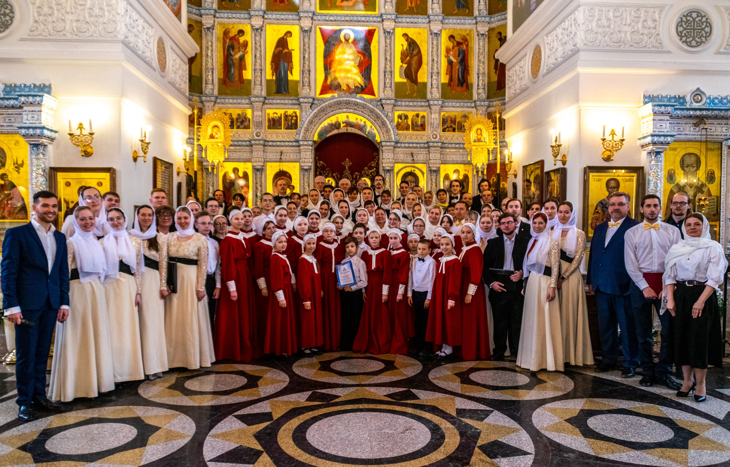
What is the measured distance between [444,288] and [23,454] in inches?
175

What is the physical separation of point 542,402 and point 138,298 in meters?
4.24

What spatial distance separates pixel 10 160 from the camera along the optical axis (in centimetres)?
862

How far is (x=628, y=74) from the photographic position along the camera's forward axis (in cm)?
925

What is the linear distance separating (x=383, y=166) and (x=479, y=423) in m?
11.8

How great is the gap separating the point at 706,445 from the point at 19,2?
11.8 metres

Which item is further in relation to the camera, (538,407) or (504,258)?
(504,258)

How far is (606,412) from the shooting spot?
434 centimetres

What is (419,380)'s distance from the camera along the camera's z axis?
17.2ft

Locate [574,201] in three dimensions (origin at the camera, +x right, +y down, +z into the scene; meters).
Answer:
(4.11, -0.63, 9.39)

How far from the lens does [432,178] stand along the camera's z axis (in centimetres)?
1542

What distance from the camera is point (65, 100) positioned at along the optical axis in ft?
29.0

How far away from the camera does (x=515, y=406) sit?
4480 millimetres

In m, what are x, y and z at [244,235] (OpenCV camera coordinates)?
(-1.63, 0.03, 6.47)

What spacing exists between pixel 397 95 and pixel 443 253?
10.5 metres

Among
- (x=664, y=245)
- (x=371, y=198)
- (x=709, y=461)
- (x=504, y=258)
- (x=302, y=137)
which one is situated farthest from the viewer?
(x=302, y=137)

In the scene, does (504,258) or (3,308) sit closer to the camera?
(3,308)

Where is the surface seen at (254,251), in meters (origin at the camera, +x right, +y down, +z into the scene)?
(-1.45, 0.24, 6.30)

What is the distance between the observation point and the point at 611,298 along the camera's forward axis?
18.1ft

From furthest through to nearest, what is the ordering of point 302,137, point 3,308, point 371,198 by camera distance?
1. point 302,137
2. point 371,198
3. point 3,308

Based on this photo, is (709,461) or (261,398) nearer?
(709,461)

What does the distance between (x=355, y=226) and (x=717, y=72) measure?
8.13 meters

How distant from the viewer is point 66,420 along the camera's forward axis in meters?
4.20
